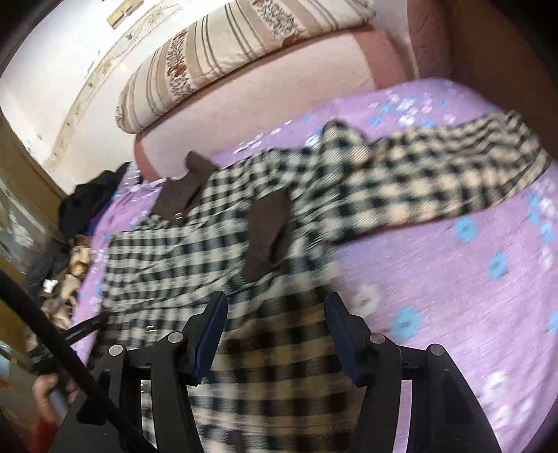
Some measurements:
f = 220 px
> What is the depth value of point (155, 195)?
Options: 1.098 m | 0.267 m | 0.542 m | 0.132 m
0.542 m
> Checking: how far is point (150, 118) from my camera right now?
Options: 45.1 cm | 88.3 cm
45.1 cm
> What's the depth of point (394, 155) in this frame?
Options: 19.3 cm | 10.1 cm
19.3 cm
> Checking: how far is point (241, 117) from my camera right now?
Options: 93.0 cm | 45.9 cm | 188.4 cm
45.9 cm
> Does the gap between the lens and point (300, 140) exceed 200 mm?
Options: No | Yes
Yes
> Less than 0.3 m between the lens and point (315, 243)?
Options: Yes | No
Yes
